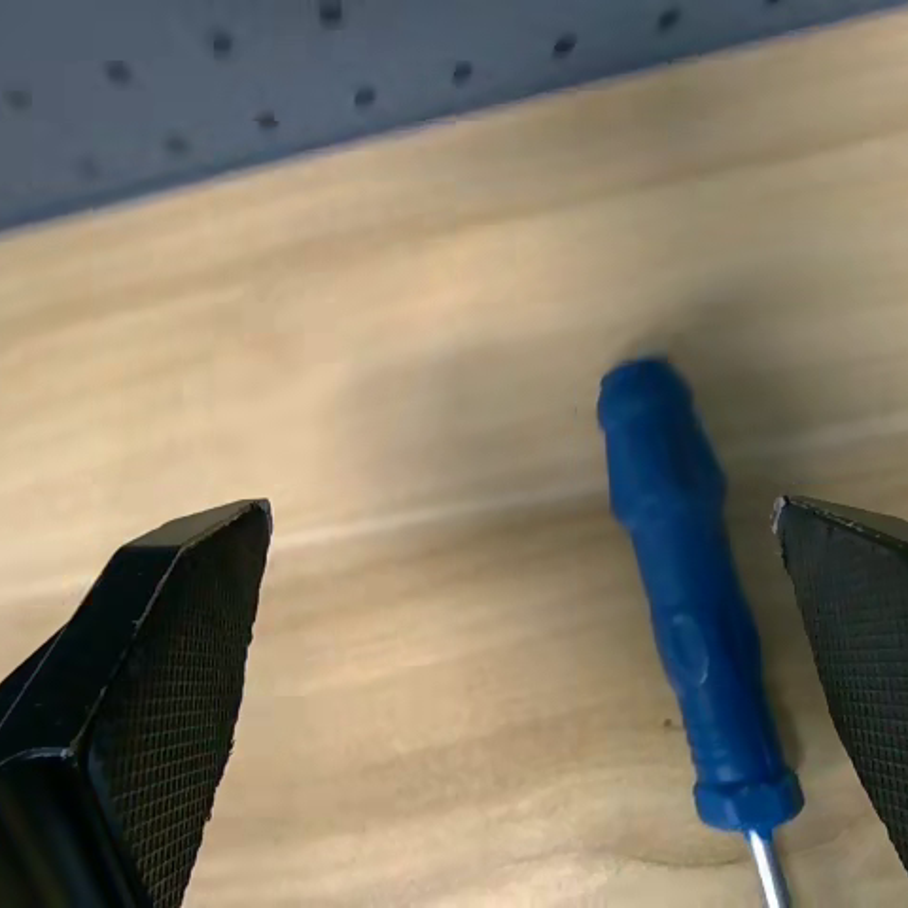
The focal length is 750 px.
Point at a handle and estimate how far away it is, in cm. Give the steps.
Position in the image: (683, 585)
Opposite edges: (636, 362), (751, 829)
Size in the image = √((751 - 636)² + (829 - 362)²) = 481 px
True size ≈ 8.6 cm
Distance from the camera = focal length · true size / size in the image = 750 · 8.6 / 481 = 13.4 cm
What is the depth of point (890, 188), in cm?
16.7
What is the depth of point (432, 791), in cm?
15.0
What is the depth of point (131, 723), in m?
0.062
